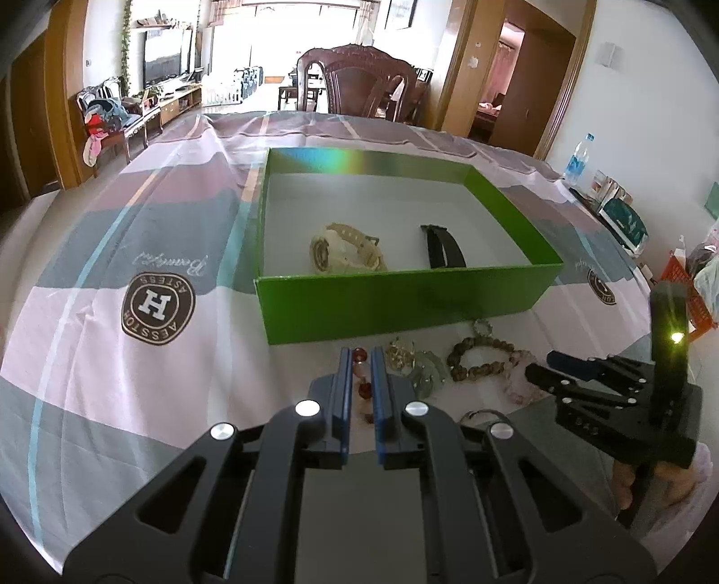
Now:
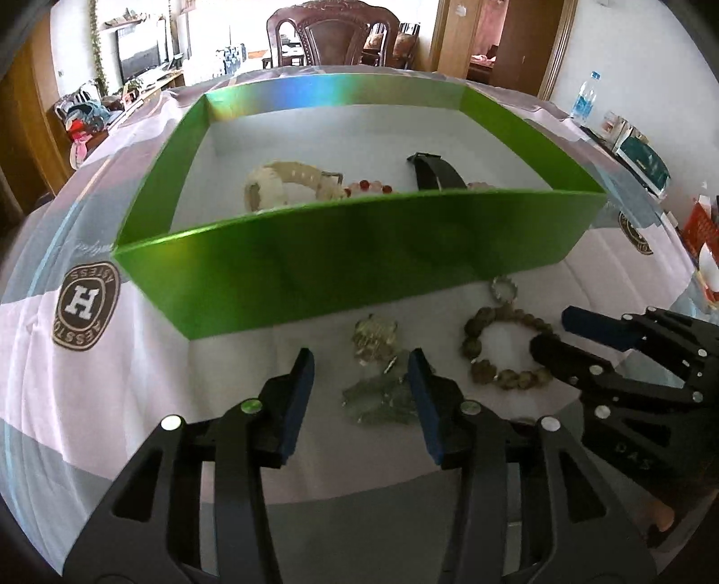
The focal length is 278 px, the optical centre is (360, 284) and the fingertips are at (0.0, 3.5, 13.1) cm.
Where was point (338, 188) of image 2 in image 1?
[376, 249]
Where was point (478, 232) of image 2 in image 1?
[467, 292]
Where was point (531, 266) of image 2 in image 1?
[504, 313]
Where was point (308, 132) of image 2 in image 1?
[347, 192]
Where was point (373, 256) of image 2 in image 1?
[399, 304]
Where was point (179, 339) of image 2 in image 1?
[263, 343]
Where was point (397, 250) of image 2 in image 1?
[418, 300]
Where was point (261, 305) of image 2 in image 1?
[325, 326]
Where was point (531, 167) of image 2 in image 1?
[514, 241]
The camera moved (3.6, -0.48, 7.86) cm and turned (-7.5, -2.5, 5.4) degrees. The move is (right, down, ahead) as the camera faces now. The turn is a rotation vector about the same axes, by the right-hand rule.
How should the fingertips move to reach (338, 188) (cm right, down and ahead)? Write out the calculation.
In image 1: (376, 249)
Lens distortion: small
Corrected for the turn = (376, 249) rotated by (7.5, 2.5, -5.4) degrees = (384, 209)
Shift in x = 384 - 338 = 46 px
Pixels from centre = 384 - 360 = 24 px
Depth = (focal length * move right - pixels from centre * move ahead) / shift = (278 * 3.6 - 24 * 7.86) / 46 = (1000.8 - 188.64) / 46 = 812.16 / 46 = 17.7 cm
Right of the camera: about -1.4 cm
Down from the camera: about -6.4 cm
From the fingertips = (right, down, depth) - fingertips = (-1.4, -6.4, 17.7) - (0.0, 3.5, 13.1) = (-1.4, -9.9, 4.6) cm
Would the fingertips close on that exact spot? no
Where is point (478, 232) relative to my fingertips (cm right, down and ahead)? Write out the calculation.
In image 1: (467, 292)
Lens distortion: too large to triangulate
Depth by eye: about 11.9 cm
Right of the camera: about 5.5 cm
Down from the camera: about -2.4 cm
From the fingertips = (right, down, depth) - fingertips = (5.5, -2.4, 11.9) - (0.0, 3.5, 13.1) = (5.5, -5.9, -1.2) cm
Would the fingertips close on that exact spot? no
